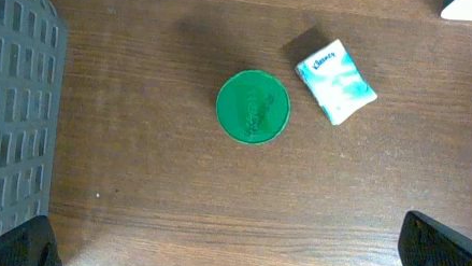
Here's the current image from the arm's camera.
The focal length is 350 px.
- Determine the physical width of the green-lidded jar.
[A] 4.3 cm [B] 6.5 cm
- B
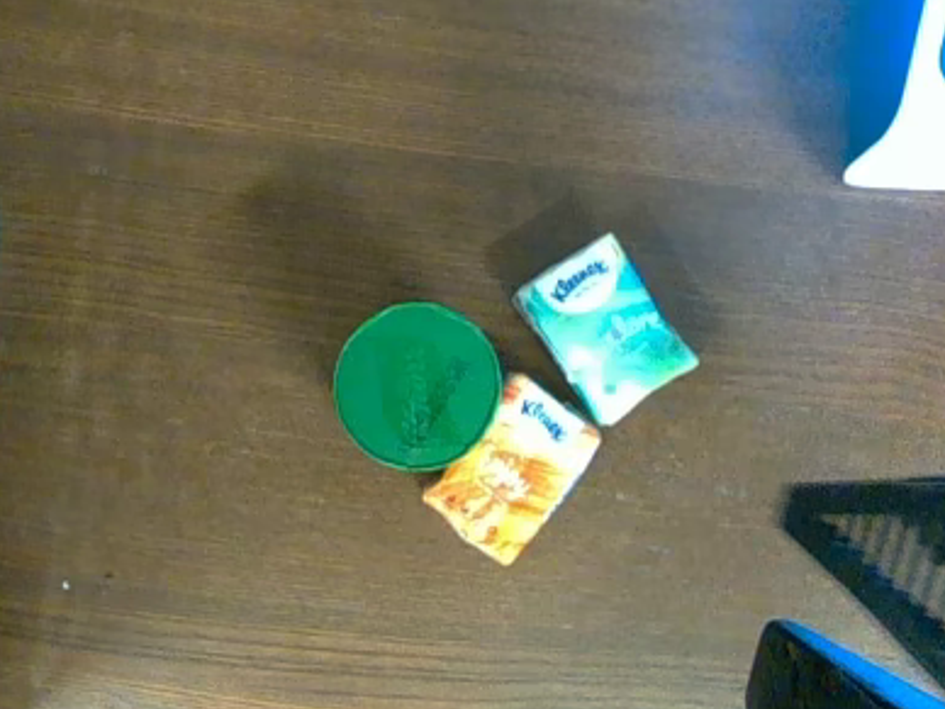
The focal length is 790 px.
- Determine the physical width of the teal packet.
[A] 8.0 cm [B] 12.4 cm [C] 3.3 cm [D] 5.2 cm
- D
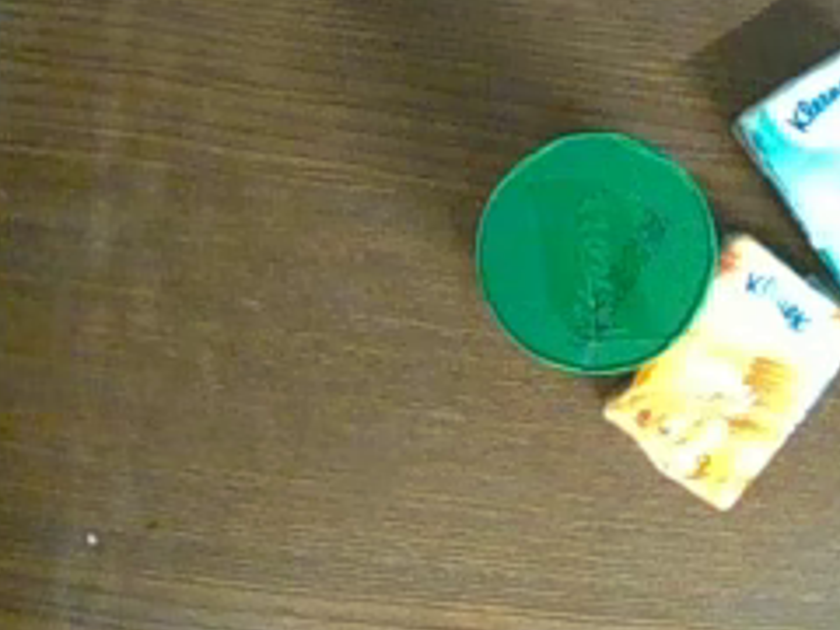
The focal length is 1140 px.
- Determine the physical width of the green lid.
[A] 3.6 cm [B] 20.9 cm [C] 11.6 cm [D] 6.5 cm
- D
